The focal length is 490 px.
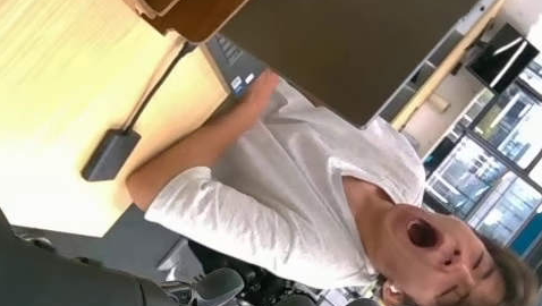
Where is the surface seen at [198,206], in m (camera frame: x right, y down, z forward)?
(-0.096, 0.073, 0.660)

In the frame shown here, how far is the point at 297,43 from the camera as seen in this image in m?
0.45

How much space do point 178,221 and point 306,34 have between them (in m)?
0.34

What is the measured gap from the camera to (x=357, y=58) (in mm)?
425

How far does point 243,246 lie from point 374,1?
38.2cm

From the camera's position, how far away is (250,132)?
0.77 metres

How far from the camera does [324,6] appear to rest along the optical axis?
45.4cm

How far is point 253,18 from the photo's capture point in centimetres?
46.3

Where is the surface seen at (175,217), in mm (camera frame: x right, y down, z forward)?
(-128, 87, 662)

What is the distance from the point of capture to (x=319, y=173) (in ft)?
2.45

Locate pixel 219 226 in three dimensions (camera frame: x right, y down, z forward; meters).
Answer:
(-0.070, 0.101, 0.668)

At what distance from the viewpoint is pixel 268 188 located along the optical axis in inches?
28.95

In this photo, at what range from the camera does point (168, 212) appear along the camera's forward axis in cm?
65.9

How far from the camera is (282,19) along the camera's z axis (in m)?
0.46
